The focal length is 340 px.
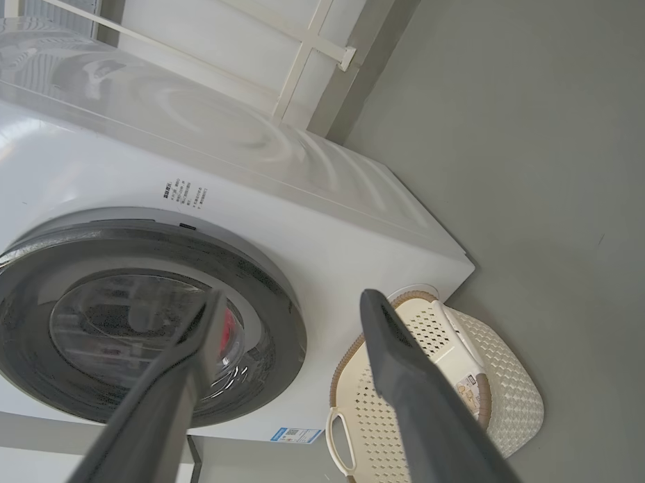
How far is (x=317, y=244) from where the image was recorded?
0.485 meters

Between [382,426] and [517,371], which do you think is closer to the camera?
[517,371]

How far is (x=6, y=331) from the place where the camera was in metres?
0.409

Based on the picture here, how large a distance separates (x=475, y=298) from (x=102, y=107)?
0.618 m

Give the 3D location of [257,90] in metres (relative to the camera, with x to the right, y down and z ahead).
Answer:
(-0.251, -0.570, 1.319)

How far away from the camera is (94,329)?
0.499 m

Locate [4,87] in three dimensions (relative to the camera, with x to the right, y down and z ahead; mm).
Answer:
(-334, -165, 327)

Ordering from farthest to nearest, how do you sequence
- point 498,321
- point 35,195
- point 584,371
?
point 498,321
point 584,371
point 35,195

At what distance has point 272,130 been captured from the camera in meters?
0.718

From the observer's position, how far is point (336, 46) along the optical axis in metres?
1.213

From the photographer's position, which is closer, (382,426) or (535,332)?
(535,332)

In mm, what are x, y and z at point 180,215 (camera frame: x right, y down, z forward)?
(-176, -33, 409)

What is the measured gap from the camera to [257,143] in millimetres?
587

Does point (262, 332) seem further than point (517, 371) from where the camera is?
Yes

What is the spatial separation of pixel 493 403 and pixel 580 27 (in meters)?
0.595

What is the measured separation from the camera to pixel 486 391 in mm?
372

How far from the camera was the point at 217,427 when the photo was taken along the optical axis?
2.264ft

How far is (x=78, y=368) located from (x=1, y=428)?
1.488 meters

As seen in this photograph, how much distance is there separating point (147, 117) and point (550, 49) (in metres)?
0.656

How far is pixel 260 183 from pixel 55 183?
0.238 meters

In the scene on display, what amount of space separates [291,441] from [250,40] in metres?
1.281

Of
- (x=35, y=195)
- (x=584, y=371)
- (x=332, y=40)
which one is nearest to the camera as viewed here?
(x=35, y=195)

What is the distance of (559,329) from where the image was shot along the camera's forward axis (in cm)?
47.1
